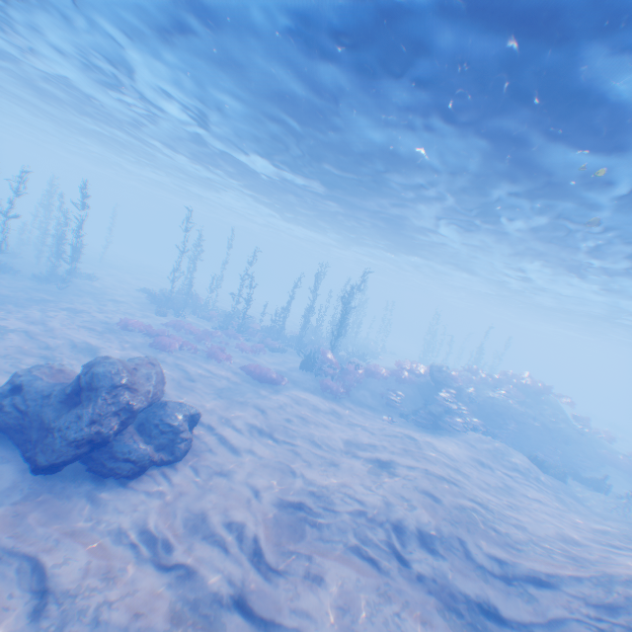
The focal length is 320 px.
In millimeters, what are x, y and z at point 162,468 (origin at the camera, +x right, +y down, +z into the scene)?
(-4313, 4285, 8875)

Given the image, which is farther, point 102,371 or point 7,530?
point 102,371

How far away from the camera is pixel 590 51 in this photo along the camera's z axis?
21.7 ft

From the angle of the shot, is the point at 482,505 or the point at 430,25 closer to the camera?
the point at 430,25

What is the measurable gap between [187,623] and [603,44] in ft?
43.8

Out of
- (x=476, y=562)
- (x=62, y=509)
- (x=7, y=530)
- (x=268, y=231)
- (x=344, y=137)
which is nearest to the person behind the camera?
(x=7, y=530)

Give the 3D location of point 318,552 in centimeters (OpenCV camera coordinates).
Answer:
(6, 547, 731)

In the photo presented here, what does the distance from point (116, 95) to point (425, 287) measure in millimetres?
62865

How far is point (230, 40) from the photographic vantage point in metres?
10.1

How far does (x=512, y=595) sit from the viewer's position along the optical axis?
7148 mm

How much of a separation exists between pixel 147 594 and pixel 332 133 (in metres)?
15.9

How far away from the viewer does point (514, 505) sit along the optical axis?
1140cm

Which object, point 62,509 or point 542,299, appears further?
point 542,299

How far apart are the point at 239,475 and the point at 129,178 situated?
201ft

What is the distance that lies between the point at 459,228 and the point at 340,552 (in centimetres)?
1983

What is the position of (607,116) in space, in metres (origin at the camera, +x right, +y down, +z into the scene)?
(7.43, -5.09, 8.05)

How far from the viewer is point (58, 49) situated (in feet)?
48.9

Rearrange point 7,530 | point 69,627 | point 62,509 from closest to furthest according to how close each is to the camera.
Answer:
point 69,627
point 7,530
point 62,509

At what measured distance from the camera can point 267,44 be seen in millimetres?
9719

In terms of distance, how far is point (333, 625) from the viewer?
5824 mm

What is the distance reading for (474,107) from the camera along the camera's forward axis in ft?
30.7

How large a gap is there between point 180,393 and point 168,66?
13585 millimetres

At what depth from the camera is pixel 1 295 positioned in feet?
57.3
